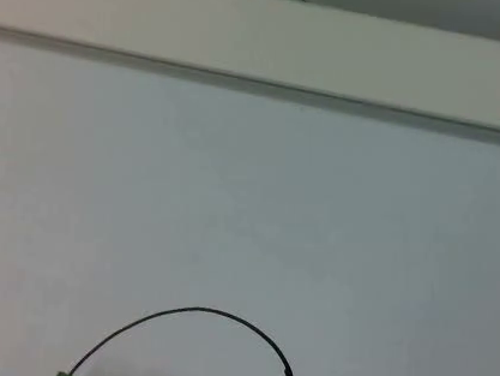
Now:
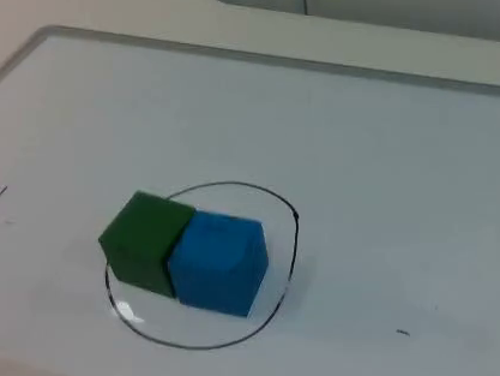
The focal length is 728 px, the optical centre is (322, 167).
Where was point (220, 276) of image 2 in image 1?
out of view
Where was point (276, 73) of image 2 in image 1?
[262, 112]
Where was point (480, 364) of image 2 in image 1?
out of view
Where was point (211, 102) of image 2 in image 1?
[177, 159]
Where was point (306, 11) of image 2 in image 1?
out of view
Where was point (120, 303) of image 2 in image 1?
out of view
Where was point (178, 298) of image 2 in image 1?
out of view
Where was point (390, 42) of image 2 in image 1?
[412, 59]
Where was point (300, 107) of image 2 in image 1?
[294, 170]
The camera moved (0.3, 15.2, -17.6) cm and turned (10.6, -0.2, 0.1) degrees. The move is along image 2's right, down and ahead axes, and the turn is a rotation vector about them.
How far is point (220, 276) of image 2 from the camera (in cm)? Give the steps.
Match in image 1: out of view, so can't triangulate
Estimated depth ≈ 48.0 cm
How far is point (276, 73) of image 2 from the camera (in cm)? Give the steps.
Match in image 1: (262, 112)
Lens distortion: small
Without the rotation = (262, 112) rotated by (-10.6, 0.2, -0.1) degrees = (264, 247)
Parallax in y = 247 − 73 = 174 px
Pixels from centre = 247 − 167 = 80 px
Depth = (focal length × move down − pixels from centre × move ahead) ÷ parallax = (728 × 15.2 − 80 × (-17.6)) ÷ 174 = (11065.6 − (-1408)) ÷ 174 = 12473.6 ÷ 174 = 71.7 cm
